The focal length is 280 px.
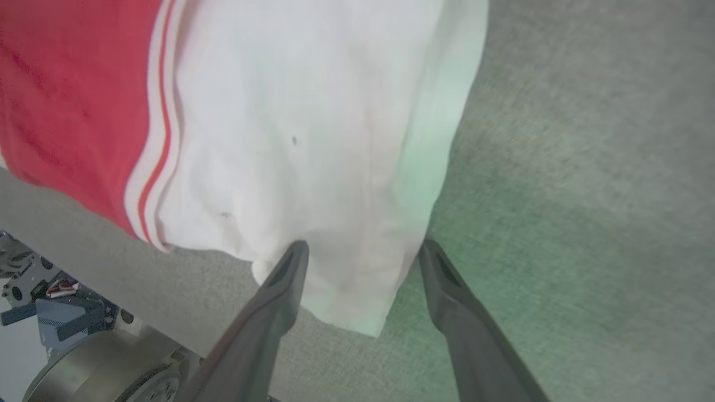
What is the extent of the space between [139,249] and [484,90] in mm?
177

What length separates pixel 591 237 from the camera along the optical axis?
4.07 inches

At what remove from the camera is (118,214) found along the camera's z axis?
130mm

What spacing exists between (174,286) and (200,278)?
18 mm

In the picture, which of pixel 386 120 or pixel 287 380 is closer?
pixel 386 120

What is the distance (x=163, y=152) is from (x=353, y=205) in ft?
0.27

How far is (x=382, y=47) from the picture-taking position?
0.09 meters

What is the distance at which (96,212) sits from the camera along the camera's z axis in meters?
0.14

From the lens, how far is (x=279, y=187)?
109 mm

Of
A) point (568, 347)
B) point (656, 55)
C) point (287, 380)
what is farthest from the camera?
point (287, 380)

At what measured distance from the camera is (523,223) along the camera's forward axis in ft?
0.35

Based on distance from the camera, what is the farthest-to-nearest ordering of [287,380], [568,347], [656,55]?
[287,380]
[568,347]
[656,55]

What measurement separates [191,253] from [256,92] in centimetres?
8.7

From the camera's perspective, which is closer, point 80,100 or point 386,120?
point 386,120

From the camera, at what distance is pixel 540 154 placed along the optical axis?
3.96 inches

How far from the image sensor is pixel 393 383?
5.22 inches

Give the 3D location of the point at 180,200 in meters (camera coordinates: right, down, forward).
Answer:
(-0.077, 0.000, 0.120)

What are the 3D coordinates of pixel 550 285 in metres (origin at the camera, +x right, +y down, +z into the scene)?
(0.076, 0.033, 0.109)

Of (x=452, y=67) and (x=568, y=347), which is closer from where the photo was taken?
(x=452, y=67)

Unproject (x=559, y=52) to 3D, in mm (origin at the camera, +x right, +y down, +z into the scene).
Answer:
(69, -51, 94)

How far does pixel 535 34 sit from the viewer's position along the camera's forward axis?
0.09 m

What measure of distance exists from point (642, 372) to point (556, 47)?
13.5 centimetres
